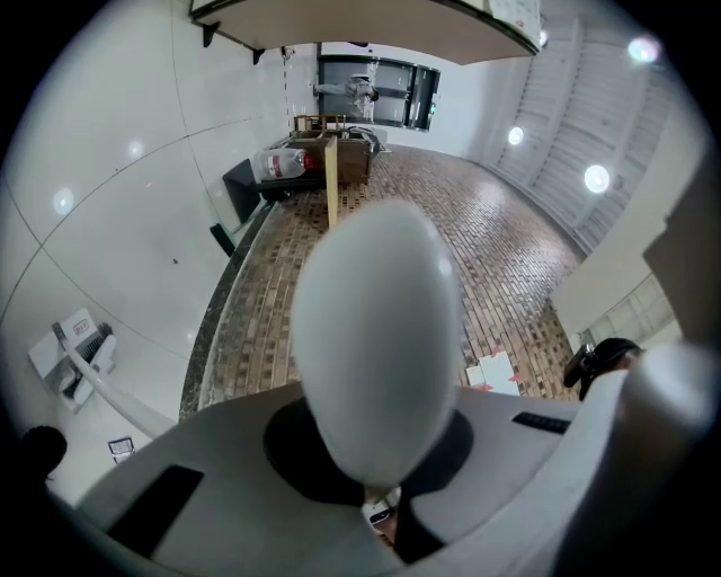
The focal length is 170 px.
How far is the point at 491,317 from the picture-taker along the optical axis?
86.6 centimetres

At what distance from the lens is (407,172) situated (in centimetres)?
230.9

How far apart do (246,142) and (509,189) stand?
494.2cm

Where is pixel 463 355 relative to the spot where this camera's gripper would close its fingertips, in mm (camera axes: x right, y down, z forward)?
(489, 294, 617)

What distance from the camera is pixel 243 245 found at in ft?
3.47

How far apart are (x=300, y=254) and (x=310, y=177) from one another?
846 mm

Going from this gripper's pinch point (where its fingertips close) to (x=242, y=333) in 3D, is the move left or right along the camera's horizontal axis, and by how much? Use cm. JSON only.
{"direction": "left", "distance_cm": 58.9}

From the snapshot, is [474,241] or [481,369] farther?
[474,241]

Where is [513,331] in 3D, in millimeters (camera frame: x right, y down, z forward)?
(912, 284, 809)

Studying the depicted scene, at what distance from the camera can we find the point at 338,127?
7.247ft

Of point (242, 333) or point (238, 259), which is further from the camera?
point (238, 259)

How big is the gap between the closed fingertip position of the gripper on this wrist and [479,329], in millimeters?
971

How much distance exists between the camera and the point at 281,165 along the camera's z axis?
1.14 meters

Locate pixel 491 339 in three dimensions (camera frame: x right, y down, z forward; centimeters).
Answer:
(71.2, 30.2, 77.8)

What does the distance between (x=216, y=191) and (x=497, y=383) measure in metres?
1.85

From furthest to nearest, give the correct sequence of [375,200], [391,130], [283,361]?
[391,130] > [375,200] > [283,361]

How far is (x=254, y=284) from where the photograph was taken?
887 mm

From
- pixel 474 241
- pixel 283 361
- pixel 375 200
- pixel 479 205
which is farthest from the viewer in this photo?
pixel 479 205

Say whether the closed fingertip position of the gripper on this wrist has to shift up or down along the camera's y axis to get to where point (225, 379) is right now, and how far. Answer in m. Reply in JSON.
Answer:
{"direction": "down", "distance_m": 0.365}

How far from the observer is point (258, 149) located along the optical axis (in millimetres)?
1117

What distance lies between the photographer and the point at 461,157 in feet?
14.12

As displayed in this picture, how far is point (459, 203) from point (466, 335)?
1740 millimetres

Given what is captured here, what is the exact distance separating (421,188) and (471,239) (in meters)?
1.05

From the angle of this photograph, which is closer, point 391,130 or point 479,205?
point 479,205

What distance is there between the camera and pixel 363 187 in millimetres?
1777

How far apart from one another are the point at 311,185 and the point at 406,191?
3.995 ft

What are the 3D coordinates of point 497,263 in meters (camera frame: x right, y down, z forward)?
(1.108, -0.179, 1.173)
